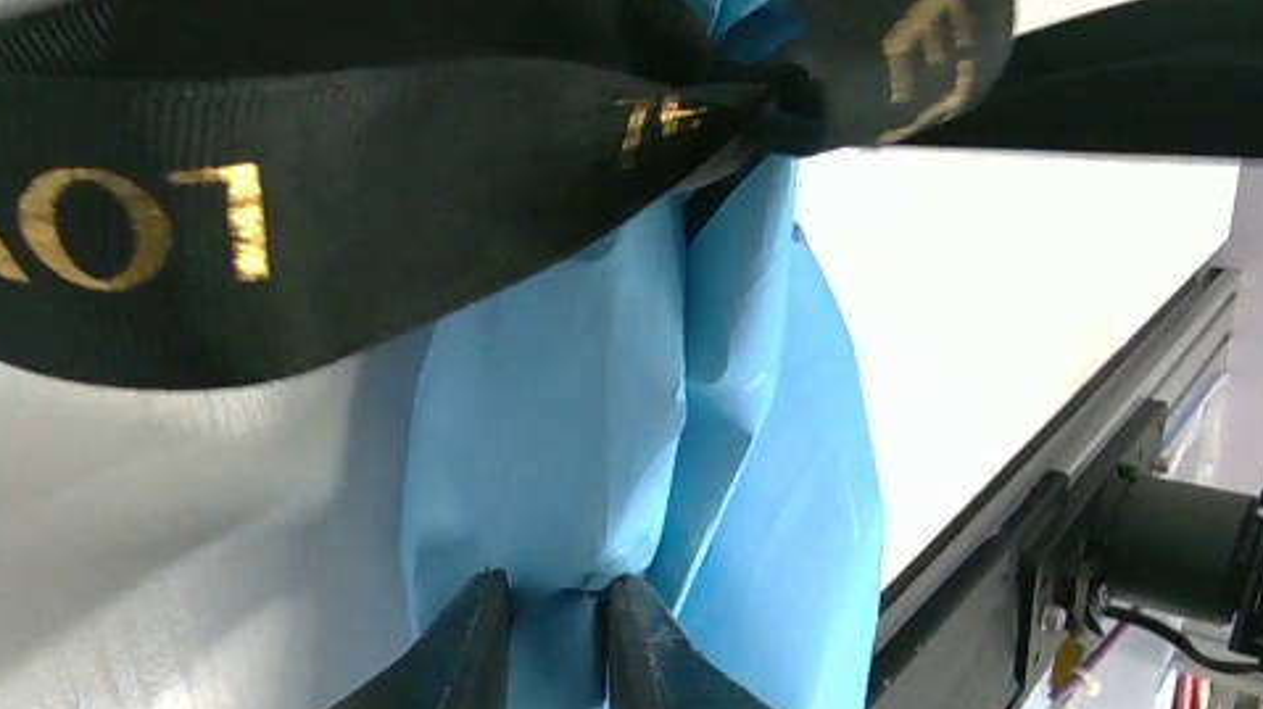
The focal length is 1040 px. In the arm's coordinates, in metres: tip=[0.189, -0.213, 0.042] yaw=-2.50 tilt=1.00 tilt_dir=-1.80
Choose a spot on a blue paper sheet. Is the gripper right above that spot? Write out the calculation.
Blue paper sheet: pixel (644, 409)
Where the gripper would land: (410, 546)
Gap right in the picture ≈ 0.000 m
Gap up in the picture ≈ 0.030 m
Picture right, in the arm's axes = (cos(yaw), sin(yaw)) = (cos(-2.50), sin(-2.50)) = (-0.801, -0.598)
Picture up, in the arm's axes = (-sin(yaw), cos(yaw)) = (0.598, -0.801)
Move = gap right × picture right + gap up × picture up = 0.000 × (-0.801, -0.598) + 0.030 × (0.598, -0.801) = (0.018, -0.024) m
Target = tip + move = (0.189, -0.213) + (0.018, -0.024) = (0.207, -0.237) m
Length of the move = √(0.018² + (-0.024)²) = 0.030 m
Lined up (within 0.02 m)? 0.030 ≥ 0.02, so no
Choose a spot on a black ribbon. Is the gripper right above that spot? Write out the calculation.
Black ribbon: pixel (217, 177)
Where the gripper would land: (410, 546)
Gap right in the picture ≈ -0.060 m
Gap up in the picture ≈ 0.060 m
Picture right, in the arm's axes = (cos(yaw), sin(yaw)) = (cos(-2.50), sin(-2.50)) = (-0.801, -0.598)
Picture up, in the arm's axes = (-sin(yaw), cos(yaw)) = (0.598, -0.801)
Move = gap right × picture right + gap up × picture up = -0.060 × (-0.801, -0.598) + 0.060 × (0.598, -0.801) = (0.084, -0.012) m
Target = tip + move = (0.189, -0.213) + (0.084, -0.012) = (0.273, -0.225) m
Length of the move = √(0.084² + (-0.012)²) = 0.085 m
Lined up (within 0.02 m)? 0.085 ≥ 0.02, so no
